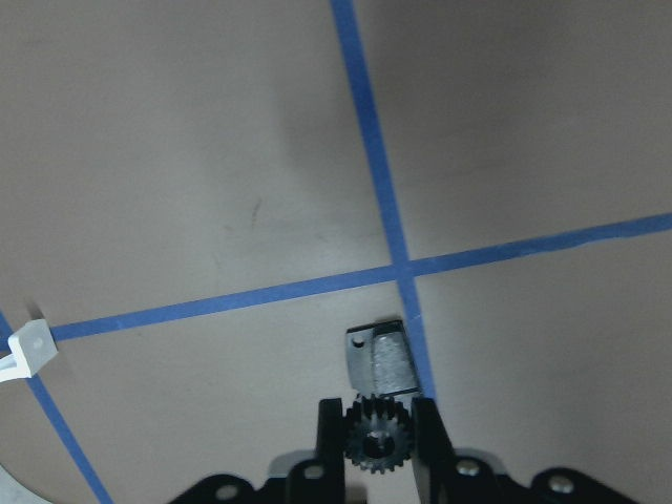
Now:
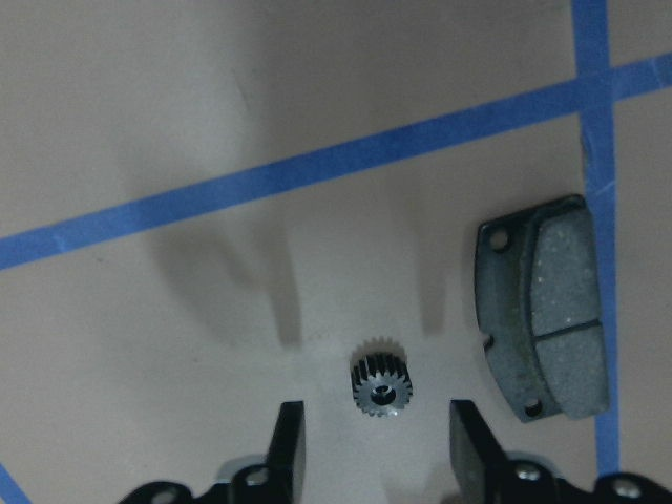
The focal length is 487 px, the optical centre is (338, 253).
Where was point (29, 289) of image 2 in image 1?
[100, 347]
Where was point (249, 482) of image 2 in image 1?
on the gripper
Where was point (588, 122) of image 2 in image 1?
[402, 285]
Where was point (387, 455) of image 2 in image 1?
hidden
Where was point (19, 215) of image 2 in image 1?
[100, 310]
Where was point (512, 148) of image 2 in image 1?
[362, 295]
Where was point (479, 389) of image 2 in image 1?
hidden
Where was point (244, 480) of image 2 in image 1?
on the gripper
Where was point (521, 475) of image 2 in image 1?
on the gripper
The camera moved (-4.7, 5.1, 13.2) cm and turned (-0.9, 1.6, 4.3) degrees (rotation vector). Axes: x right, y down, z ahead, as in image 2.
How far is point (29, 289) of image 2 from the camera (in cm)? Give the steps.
Match in image 1: (100, 347)
Lens distortion: small
Corrected for the turn = (100, 347) rotated by (0.9, -1.6, -4.3) degrees = (91, 359)
Shift in y = 359 - 289 = 70 px
Pixels from centre = 359 - 253 = 106 px
Depth = (focal length * move down - pixels from centre * move ahead) / shift = (487 * 5.1 - 106 * 13.2) / 70 = (2483.7 - 1399.2) / 70 = 1084.5 / 70 = 15.5 cm
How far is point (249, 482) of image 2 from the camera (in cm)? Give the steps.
Match in image 1: it moves with the camera, so can't triangulate
Depth by eye ~ 10.9 cm
